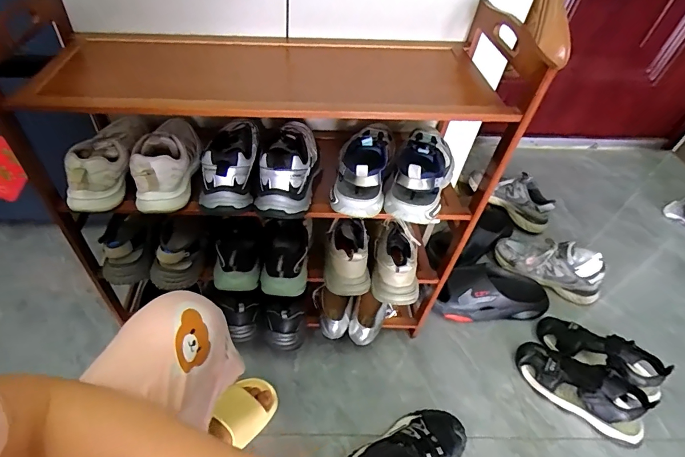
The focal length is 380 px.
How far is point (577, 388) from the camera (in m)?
0.749
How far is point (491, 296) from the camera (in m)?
0.920
